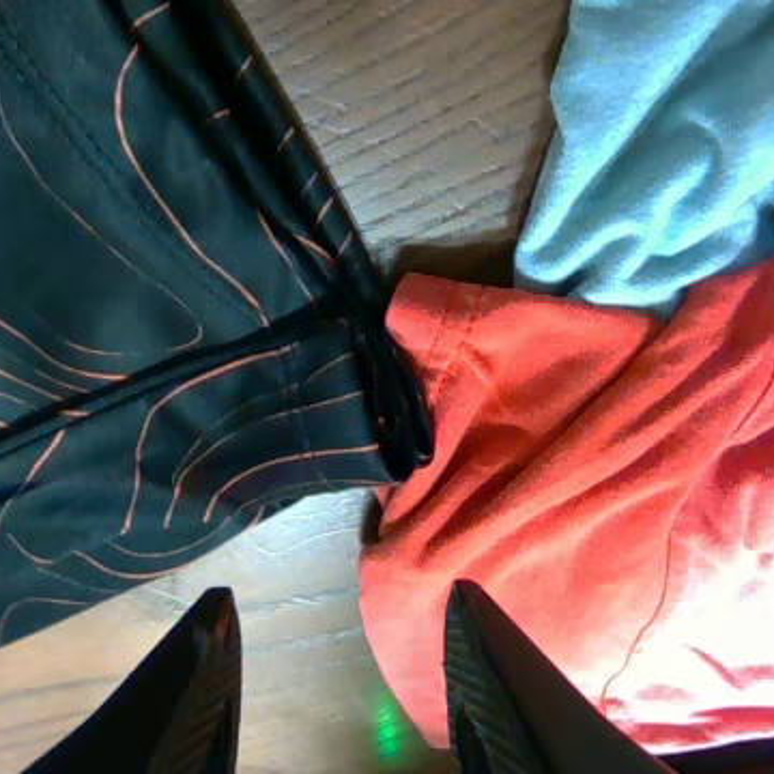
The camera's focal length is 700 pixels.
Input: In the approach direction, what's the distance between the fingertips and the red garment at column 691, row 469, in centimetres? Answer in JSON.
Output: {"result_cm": 7.0}
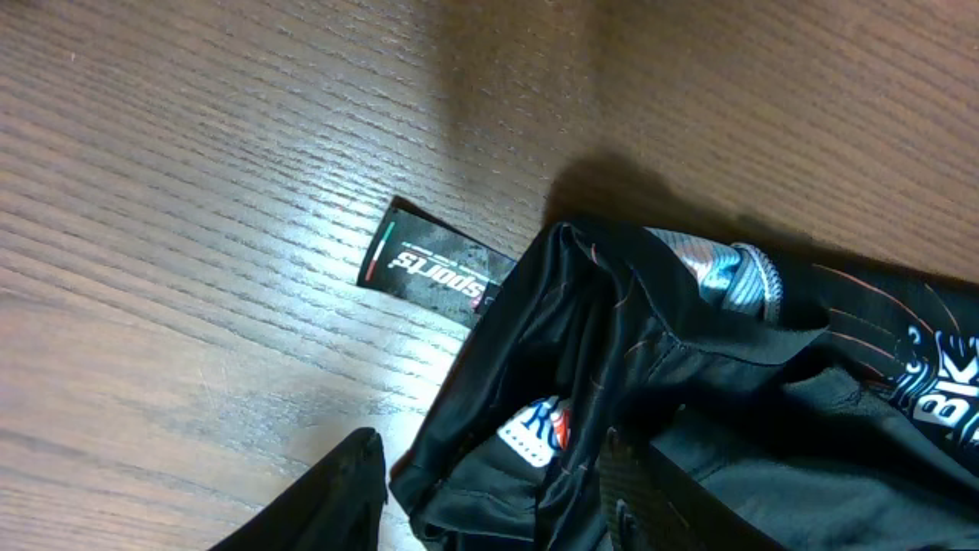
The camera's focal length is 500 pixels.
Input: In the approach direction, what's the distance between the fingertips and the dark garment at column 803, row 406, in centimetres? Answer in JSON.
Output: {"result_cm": 7.5}
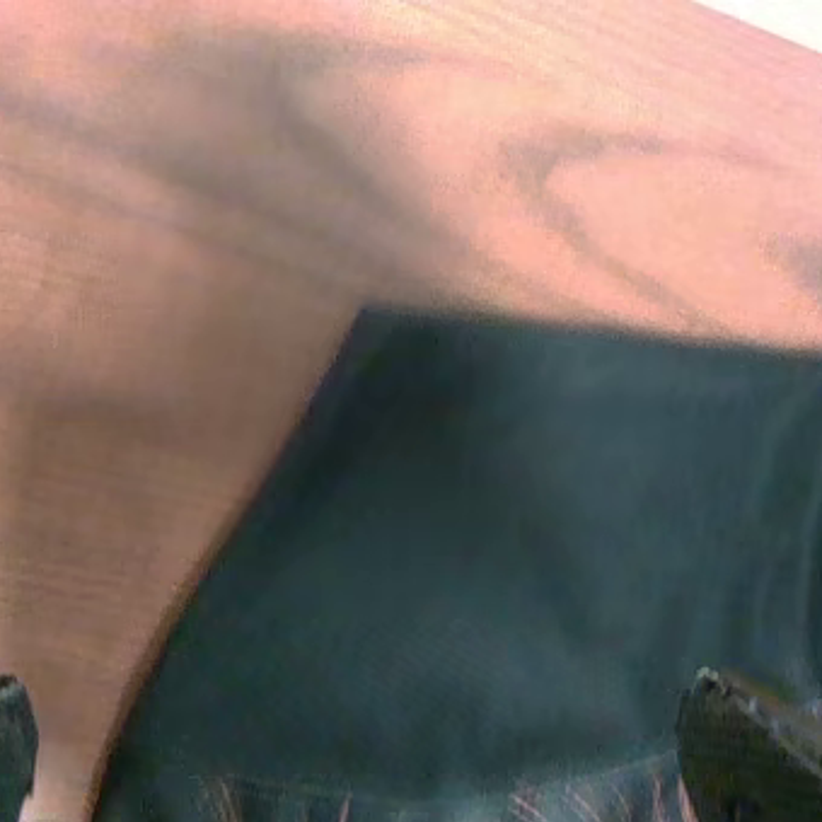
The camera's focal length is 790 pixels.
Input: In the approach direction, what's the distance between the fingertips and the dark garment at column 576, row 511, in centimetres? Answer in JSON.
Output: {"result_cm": 11.4}
